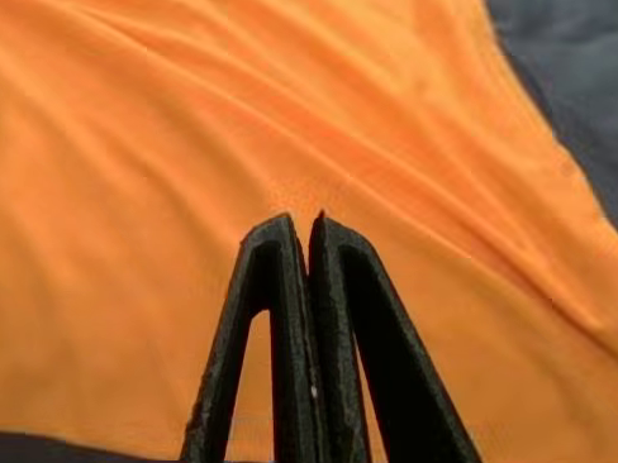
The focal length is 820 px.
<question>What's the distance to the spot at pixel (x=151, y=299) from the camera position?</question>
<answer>14.1in</answer>
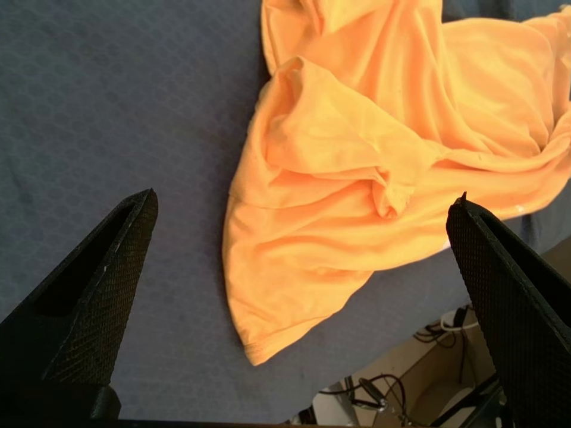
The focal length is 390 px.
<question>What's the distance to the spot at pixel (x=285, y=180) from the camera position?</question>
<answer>9.5in</answer>
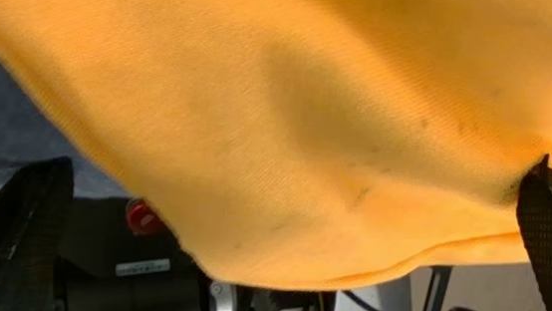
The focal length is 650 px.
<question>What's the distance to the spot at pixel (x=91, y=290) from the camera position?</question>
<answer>20.5in</answer>
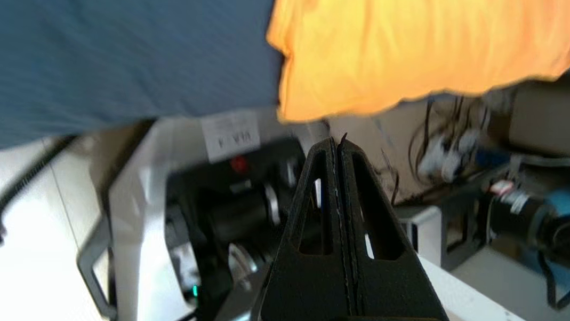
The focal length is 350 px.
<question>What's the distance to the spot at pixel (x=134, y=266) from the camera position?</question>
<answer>23.9in</answer>
